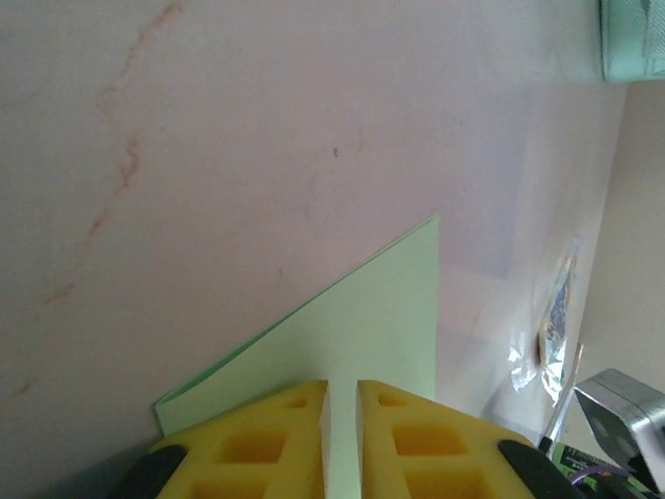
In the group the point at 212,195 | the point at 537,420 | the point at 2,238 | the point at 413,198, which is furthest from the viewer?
the point at 537,420

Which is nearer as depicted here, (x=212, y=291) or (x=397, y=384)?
(x=212, y=291)

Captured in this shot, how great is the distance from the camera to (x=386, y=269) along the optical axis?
0.113 metres

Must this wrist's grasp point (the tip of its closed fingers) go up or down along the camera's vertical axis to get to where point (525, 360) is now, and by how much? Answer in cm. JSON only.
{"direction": "down", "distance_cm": 4.6}

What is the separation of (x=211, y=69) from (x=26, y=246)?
1.38 inches

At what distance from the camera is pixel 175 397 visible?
6.8 centimetres

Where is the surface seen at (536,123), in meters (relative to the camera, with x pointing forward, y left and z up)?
(0.200, -0.101, 0.062)

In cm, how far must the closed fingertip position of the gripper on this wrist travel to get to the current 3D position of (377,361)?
2.9

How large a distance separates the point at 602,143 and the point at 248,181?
0.423 meters

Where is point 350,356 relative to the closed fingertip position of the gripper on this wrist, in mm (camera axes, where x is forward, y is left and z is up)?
(14, -3, 7)

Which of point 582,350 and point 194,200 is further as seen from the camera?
point 582,350

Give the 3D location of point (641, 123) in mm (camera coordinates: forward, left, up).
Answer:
(504, -385, 157)

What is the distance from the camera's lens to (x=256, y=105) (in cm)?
6.9

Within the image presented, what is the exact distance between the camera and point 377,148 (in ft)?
0.326

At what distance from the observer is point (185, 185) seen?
6.2 cm

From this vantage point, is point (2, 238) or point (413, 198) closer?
point (2, 238)

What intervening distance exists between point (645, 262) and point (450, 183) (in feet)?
1.839

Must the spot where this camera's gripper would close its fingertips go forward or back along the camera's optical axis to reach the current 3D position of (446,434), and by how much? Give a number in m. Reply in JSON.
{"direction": "back", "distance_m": 0.023}

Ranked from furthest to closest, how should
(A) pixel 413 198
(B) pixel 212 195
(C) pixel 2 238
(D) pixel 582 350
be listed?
(D) pixel 582 350 > (A) pixel 413 198 > (B) pixel 212 195 > (C) pixel 2 238

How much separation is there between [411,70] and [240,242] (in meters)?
0.066

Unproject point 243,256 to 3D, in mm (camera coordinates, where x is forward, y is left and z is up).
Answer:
(73, 16, -1)

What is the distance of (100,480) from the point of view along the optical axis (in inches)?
2.37

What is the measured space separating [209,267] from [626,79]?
0.373 meters

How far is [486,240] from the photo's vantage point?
0.176 meters

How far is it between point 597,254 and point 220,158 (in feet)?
2.118

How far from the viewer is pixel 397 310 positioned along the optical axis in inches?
4.86

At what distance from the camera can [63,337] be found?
2.07 inches
